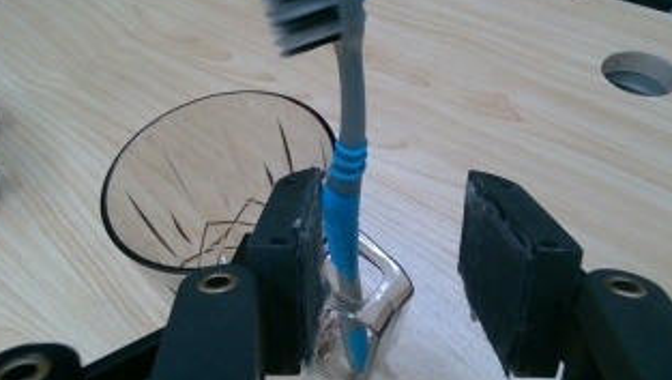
| estimated depth of the surface at <86, 78> (m) | 0.37 |
| farther target (the surface at <378, 228>, the surface at <406, 331>) | surface at <378, 228> |
| camera proximity the surface at <529, 1> vs the surface at <574, 127> | surface at <574, 127> |
| the surface at <159, 26> → the surface at <378, 228> length (m) | 0.28 |
